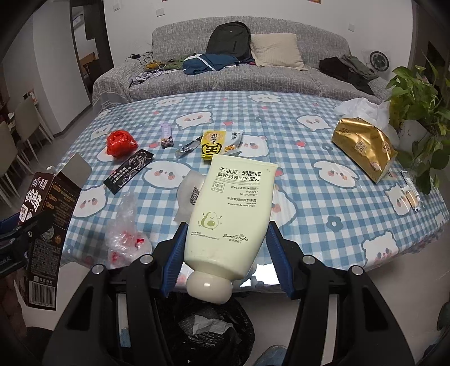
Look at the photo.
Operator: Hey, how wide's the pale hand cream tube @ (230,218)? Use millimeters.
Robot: 51 millimeters or so.
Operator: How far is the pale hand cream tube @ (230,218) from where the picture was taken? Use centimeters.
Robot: I'd estimate 11.5 centimeters.
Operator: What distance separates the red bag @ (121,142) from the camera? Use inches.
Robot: Somewhere near 12.4 inches.
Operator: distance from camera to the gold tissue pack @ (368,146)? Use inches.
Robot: It's roughly 11.1 inches from the lens.
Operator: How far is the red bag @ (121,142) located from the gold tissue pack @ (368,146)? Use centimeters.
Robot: Somewhere around 53.7 centimeters.
